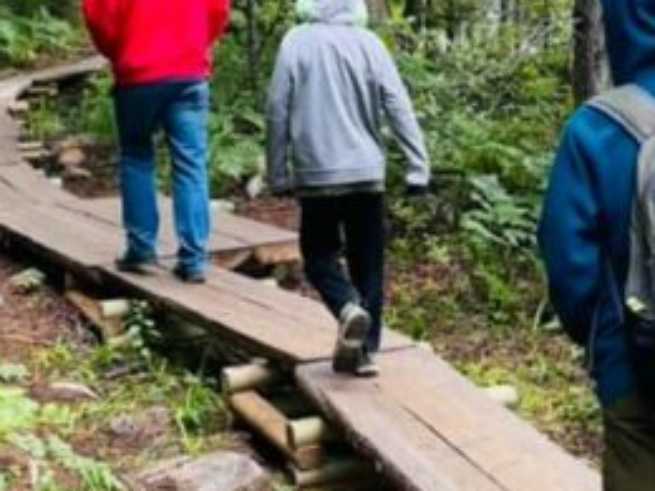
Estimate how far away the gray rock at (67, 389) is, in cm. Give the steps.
Endpoints: (44, 388), (96, 393)
Physical size ≈ 28.9 cm
Apparent size = √((96 − 44)² + (393 − 388)²) = 52 px
Focal length ≈ 1160 px
Distance = focal length × physical size ÷ apparent size = 1160 × 28.9 ÷ 52 = 644.7 cm
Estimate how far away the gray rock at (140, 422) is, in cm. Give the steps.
Endpoints: (109, 429), (172, 417)
Physical size ≈ 34.0 cm
Apparent size = √((172 − 109)² + (429 − 417)²) = 64 px
Distance = focal length × physical size ÷ apparent size = 1160 × 34.0 ÷ 64 = 616.2 cm
